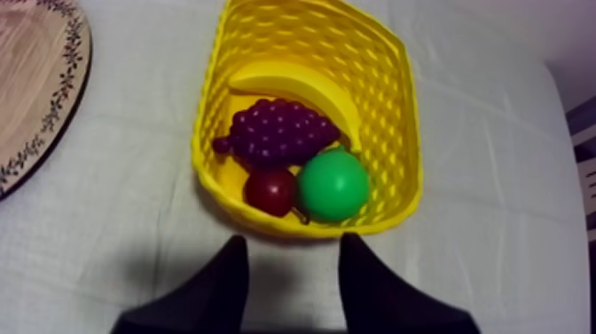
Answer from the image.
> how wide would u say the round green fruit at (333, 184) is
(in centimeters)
That'd be about 6.5cm.
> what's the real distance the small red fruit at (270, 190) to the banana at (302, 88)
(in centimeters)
It's about 12.8cm.
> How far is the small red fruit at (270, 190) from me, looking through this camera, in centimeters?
It's 29.1cm away.
